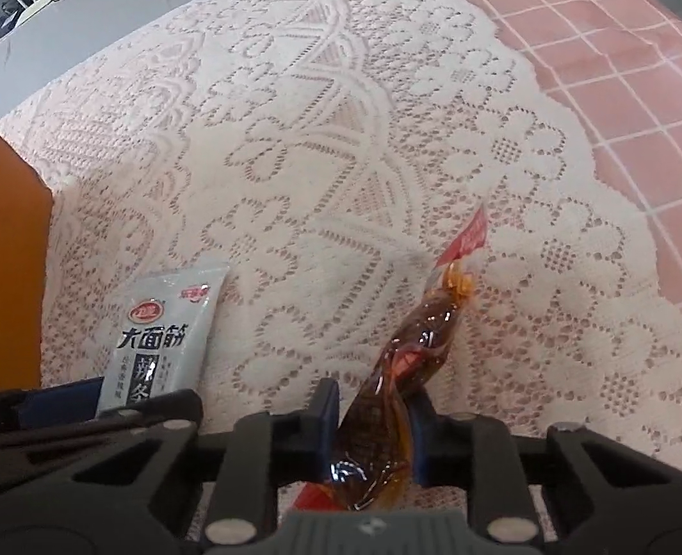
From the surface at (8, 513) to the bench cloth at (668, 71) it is 334 mm.
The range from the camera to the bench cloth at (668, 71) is 218 mm.
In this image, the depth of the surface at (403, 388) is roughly 124 mm.
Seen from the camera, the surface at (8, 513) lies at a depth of 52 mm.
